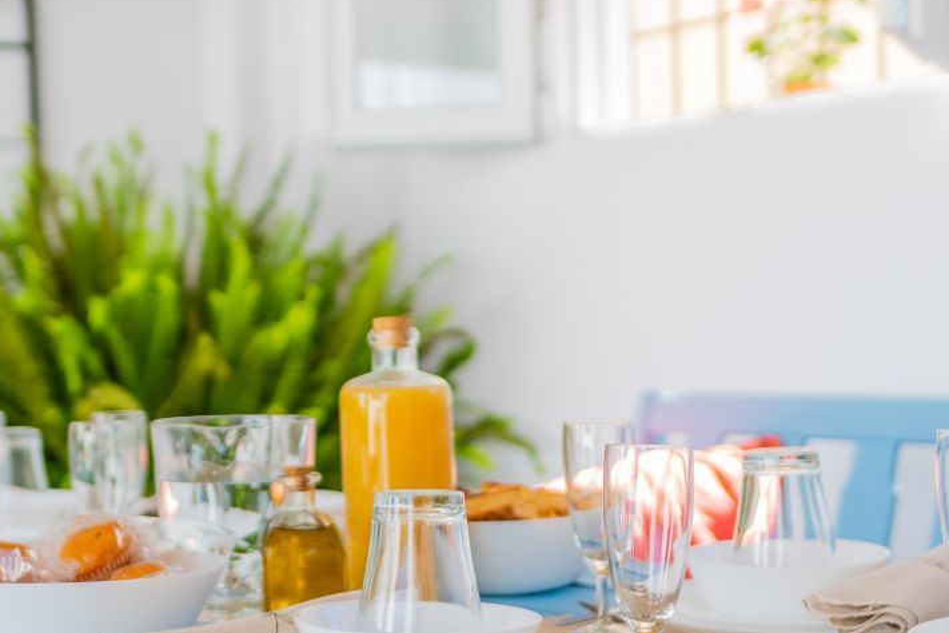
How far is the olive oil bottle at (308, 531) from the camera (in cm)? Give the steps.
Edges: (299, 466), (304, 602)
Physical span ≈ 11.1 cm
Apparent span = √((304 − 299)² + (602 − 466)²) = 136 px
Focal length ≈ 1590 px
Depth = focal length × physical span ÷ apparent span = 1590 × 11.1 ÷ 136 = 129.8 cm
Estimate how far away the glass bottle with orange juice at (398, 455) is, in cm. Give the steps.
Edges: (404, 317), (352, 588)
Physical span ≈ 24.4 cm
Apparent span = √((404 − 352)² + (588 − 317)²) = 276 px
Depth = focal length × physical span ÷ apparent span = 1590 × 24.4 ÷ 276 = 140.6 cm
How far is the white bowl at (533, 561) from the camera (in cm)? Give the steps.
Edges: (472, 559), (582, 559)
Physical span ≈ 10.3 cm
Apparent span = 582 − 472 = 110 px
Depth = focal length × physical span ÷ apparent span = 1590 × 10.3 ÷ 110 = 148.9 cm
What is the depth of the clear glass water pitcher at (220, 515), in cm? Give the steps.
Edges: (210, 415), (227, 618)
Physical span ≈ 17.6 cm
Apparent span = √((227 − 210)² + (618 − 415)²) = 204 px
Depth = focal length × physical span ÷ apparent span = 1590 × 17.6 ÷ 204 = 137.2 cm
